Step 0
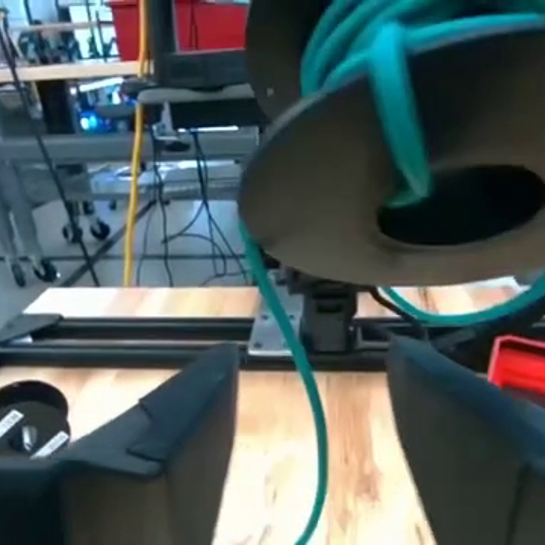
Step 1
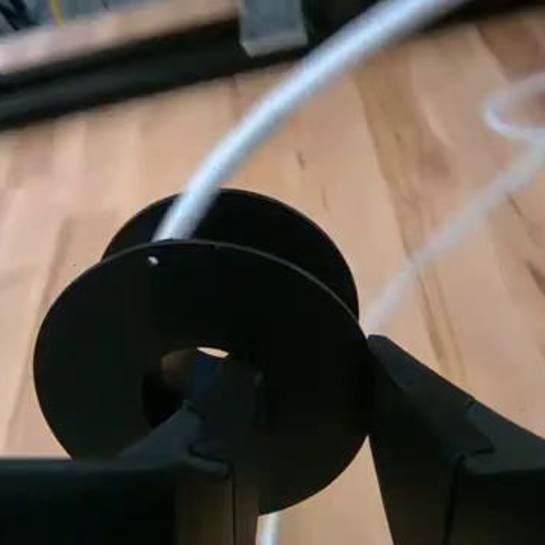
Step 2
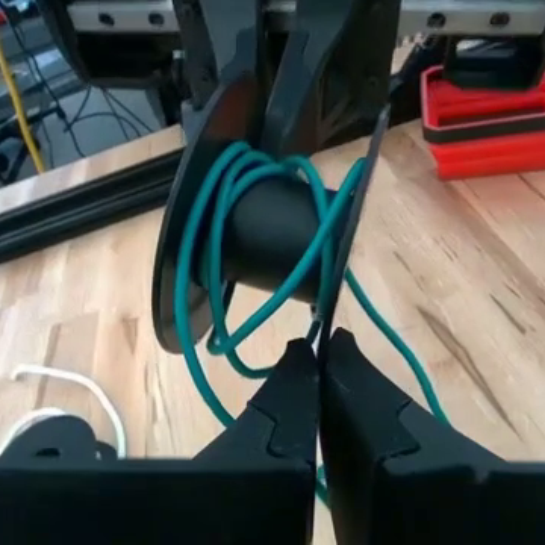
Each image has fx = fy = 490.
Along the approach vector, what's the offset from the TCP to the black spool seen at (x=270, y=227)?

roughly 1.8 centimetres

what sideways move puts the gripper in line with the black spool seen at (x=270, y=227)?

1.1 centimetres to the left

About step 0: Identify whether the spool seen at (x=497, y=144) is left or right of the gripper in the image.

right

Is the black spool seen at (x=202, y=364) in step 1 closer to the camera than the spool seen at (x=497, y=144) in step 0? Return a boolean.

false

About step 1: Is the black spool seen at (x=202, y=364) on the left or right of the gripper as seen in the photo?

left

